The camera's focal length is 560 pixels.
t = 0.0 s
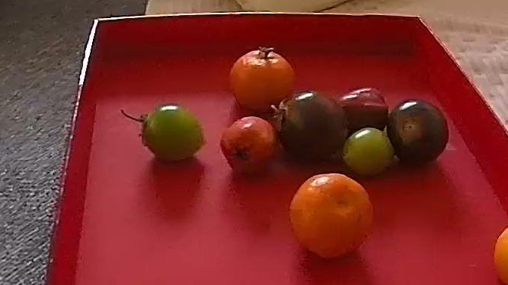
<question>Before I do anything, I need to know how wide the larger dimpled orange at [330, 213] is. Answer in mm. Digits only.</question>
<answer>39</answer>
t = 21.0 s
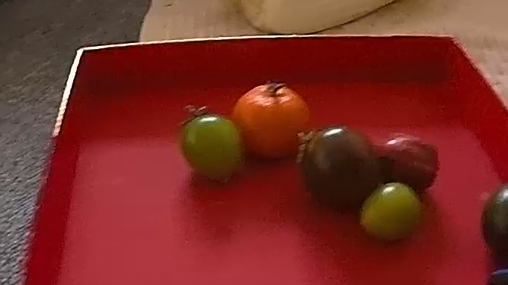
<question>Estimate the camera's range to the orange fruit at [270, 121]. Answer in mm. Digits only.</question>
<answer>282</answer>
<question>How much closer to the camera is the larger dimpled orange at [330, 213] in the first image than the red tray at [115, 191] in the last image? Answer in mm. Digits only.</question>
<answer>39</answer>
